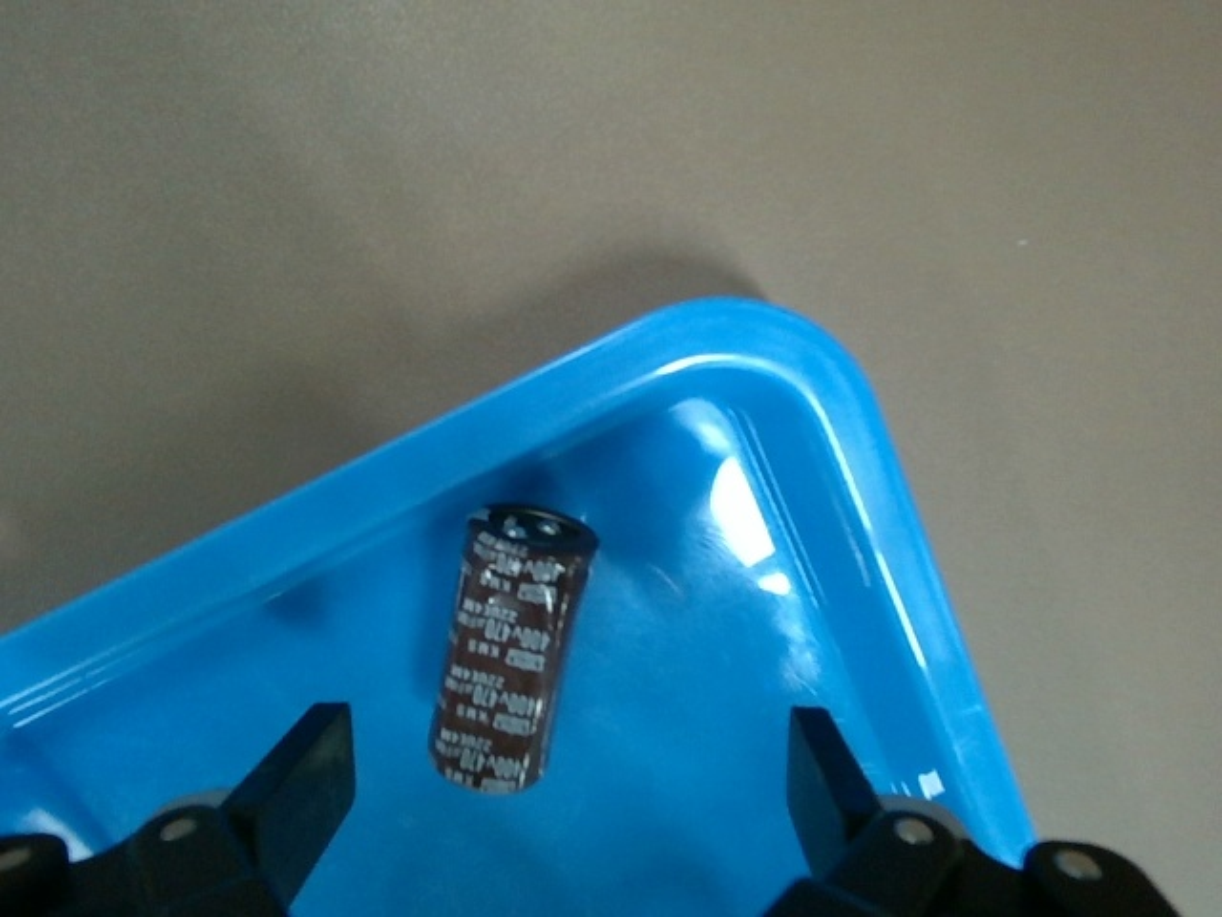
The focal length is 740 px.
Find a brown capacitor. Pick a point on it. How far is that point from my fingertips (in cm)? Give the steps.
Where the fingertips would meet: pixel (570, 746), depth ≈ 16.4 cm
Brown capacitor: pixel (505, 652), depth ≈ 16.0 cm
Forward = object depth - fingertip depth = 16.0 - 16.4 = -0.4 cm
Right of the fingertips ≈ -1.4 cm
Down from the fingertips ≈ -2.2 cm
Straight-line distance = sqrt(forward^2 + right^2 + down^2) = sqrt((-0.4)^2 + (-1.4)^2 + (-2.2)^2) = 2.6 cm
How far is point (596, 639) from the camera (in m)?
0.192
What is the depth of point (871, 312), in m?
0.180
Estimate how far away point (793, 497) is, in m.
0.179
